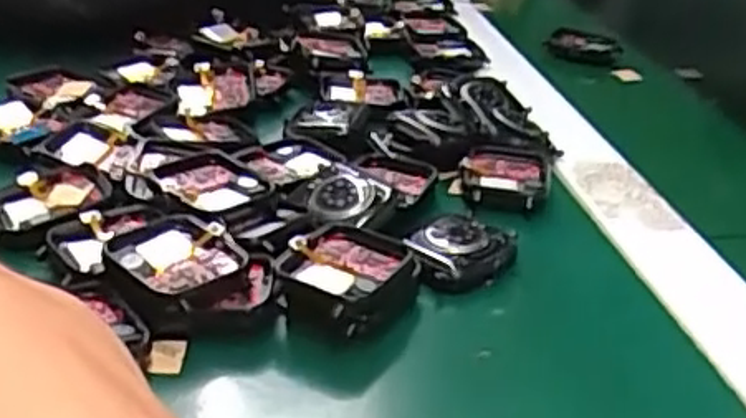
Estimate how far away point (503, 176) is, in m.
0.413
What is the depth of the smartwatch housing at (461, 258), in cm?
35.3
